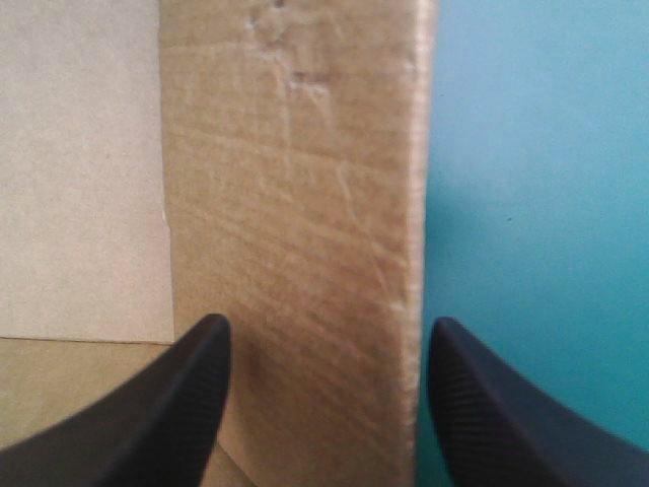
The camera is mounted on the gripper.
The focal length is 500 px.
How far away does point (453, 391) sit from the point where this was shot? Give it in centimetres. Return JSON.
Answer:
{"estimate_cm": 9.9}
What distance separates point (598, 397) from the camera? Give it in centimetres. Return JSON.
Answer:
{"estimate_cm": 19.8}
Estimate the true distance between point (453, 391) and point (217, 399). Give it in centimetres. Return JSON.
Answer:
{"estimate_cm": 4.9}
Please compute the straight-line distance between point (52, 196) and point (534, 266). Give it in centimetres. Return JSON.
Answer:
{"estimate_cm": 19.0}
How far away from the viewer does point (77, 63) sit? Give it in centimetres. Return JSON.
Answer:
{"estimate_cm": 18.9}
